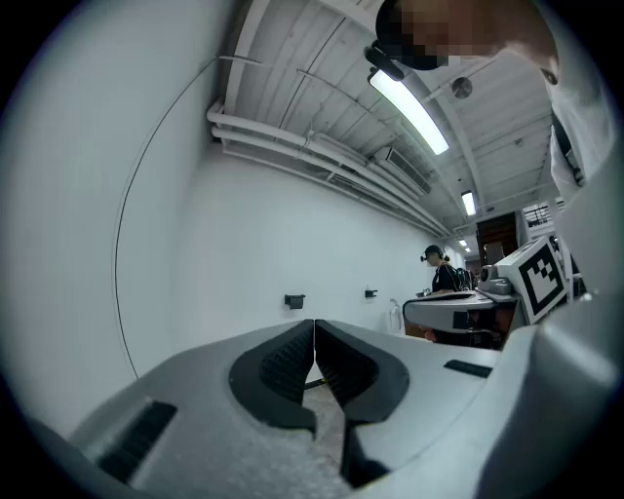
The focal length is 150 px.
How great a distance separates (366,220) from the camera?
2219 mm

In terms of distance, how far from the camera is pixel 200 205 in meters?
1.123

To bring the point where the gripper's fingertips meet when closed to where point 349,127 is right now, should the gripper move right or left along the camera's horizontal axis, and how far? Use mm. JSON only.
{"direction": "right", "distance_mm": 415}

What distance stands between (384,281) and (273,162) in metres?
2.273

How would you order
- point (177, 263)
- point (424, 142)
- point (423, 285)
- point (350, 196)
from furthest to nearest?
point (423, 285)
point (350, 196)
point (424, 142)
point (177, 263)

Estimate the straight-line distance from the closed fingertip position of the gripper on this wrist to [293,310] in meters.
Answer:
1.397

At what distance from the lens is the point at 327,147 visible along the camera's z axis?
1318 millimetres

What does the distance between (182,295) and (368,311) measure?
2094mm

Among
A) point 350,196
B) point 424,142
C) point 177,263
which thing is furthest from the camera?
point 350,196

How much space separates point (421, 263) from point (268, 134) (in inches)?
152.42

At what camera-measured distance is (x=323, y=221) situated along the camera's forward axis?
5.831 ft

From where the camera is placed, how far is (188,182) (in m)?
1.011

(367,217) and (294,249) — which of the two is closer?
(294,249)

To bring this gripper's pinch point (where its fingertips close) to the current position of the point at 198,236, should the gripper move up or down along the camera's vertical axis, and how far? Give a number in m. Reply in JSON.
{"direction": "up", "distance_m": 0.154}

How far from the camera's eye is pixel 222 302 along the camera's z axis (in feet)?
3.544

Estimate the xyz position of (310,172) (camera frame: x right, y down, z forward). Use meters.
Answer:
(-0.018, -0.980, 1.767)

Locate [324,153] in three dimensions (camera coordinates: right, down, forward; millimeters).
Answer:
(123, -959, 1337)

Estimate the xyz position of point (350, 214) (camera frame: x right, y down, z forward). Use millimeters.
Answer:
(555, -480, 2056)

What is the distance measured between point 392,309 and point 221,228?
2.622m

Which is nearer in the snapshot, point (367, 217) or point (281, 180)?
point (281, 180)

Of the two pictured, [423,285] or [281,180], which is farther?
[423,285]

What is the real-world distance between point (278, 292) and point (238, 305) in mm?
377

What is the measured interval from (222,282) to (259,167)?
1274 millimetres

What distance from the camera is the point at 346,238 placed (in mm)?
1921

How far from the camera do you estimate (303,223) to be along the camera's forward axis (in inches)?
64.15

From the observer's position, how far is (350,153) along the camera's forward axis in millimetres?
1582

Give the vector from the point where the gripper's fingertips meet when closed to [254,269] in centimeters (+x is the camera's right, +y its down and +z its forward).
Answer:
(-52.3, 14.0, 116.5)
